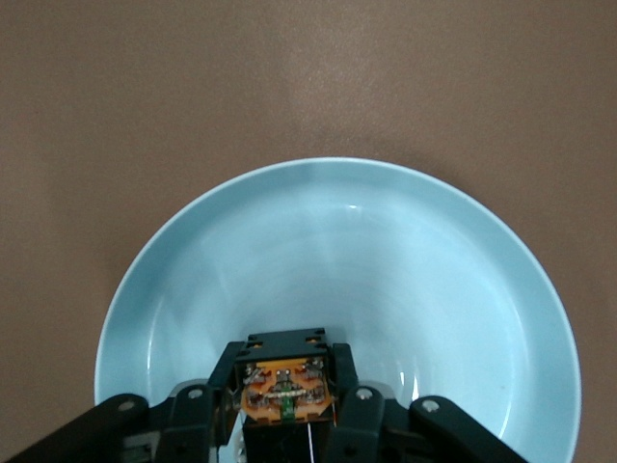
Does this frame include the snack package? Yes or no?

No.

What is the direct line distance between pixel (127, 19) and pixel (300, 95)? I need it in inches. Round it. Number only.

3

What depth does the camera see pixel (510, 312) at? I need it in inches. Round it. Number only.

6

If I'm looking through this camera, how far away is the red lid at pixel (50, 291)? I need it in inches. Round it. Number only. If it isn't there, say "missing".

missing

